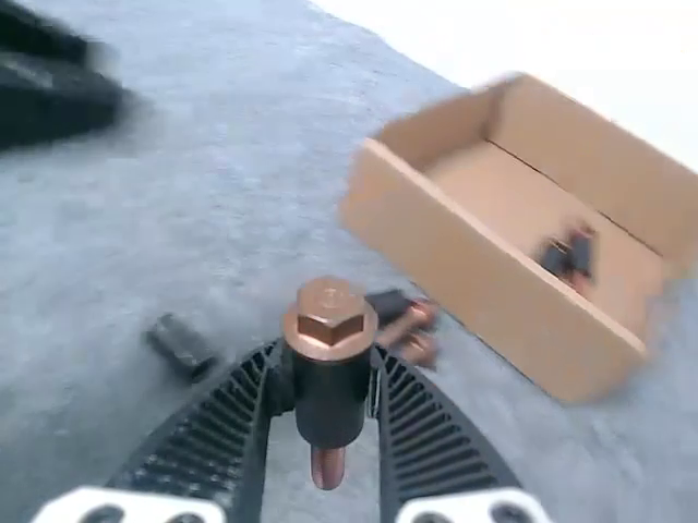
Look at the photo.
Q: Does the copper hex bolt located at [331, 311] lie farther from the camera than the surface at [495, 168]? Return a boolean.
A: false
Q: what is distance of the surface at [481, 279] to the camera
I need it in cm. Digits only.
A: 27
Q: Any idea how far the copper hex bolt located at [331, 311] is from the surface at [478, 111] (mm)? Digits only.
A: 331
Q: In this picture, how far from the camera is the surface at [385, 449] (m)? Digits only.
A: 0.09
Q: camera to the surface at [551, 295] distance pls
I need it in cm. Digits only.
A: 24
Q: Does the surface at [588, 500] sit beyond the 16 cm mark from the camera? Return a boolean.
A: true
